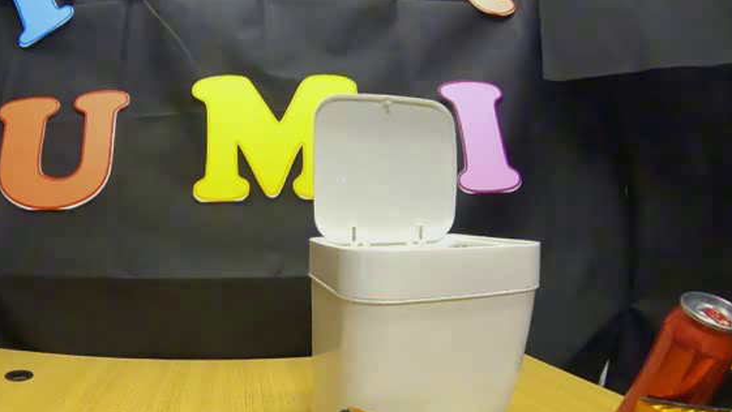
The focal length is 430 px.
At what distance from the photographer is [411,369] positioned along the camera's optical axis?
1.063 feet

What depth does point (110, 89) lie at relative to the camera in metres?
0.776

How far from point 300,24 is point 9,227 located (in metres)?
0.893

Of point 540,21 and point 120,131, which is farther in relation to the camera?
point 540,21

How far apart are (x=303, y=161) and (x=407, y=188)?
0.419 m

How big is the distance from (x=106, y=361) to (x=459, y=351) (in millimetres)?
644

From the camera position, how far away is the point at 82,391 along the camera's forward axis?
1.533ft

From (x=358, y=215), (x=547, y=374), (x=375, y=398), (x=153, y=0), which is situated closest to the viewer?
(x=375, y=398)

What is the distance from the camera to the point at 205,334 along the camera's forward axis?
2.390 feet

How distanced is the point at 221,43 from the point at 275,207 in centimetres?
47.7

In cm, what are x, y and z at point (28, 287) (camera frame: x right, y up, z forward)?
(-67.0, -17.9, 62.1)

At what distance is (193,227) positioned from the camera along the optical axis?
0.782 meters

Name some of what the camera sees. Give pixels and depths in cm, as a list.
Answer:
- bin [419,342]: 32.6 cm

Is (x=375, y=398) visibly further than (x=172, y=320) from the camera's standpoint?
No

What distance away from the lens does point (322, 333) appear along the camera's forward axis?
39.8 centimetres

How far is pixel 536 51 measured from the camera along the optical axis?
1.083 m

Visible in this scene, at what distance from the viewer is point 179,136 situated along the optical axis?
0.818 metres

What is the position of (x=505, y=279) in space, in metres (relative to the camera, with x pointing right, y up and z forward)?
(0.126, -0.068, 0.350)
